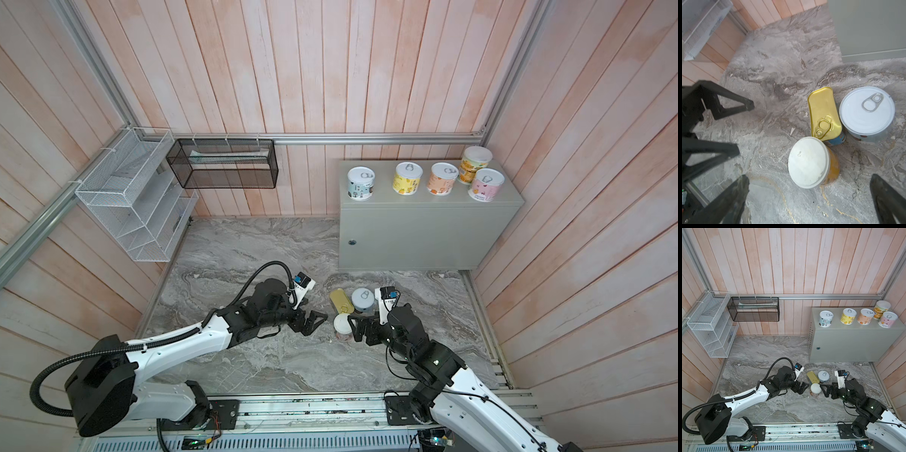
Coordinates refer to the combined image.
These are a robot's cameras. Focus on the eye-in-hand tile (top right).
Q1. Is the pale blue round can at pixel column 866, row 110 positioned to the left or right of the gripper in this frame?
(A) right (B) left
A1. A

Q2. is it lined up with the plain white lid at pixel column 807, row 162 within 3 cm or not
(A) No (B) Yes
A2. A

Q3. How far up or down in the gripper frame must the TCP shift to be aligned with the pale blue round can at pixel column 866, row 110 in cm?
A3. up by 0.3 cm

